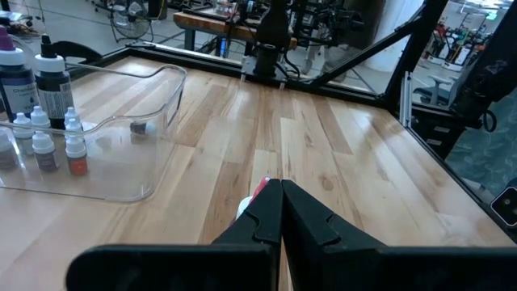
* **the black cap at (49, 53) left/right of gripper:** left
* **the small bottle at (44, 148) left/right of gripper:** left
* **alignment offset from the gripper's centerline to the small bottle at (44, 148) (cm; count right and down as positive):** -23.3, 3.5
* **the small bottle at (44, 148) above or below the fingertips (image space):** above
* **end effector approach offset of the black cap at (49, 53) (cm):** 23.1
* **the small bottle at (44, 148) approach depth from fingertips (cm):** 15.2
